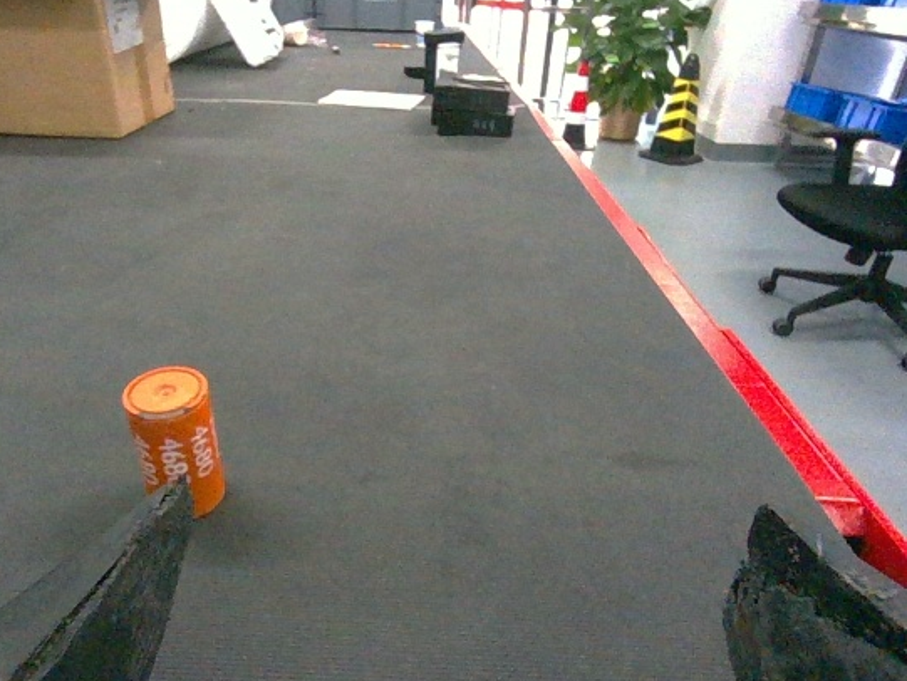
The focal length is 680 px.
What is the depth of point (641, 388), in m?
0.53
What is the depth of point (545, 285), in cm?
69.2
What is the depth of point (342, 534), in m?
0.39
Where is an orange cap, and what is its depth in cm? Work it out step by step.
Pixel: (173, 441)
Edge pixels: (138, 450), (217, 434)
Size in the image = √((217 − 138)² + (450 − 434)²) = 81 px
Real size ≈ 4.2 cm
Depth = focal length × real size ÷ size in the image = 680 × 4.2 ÷ 81 = 35.3 cm
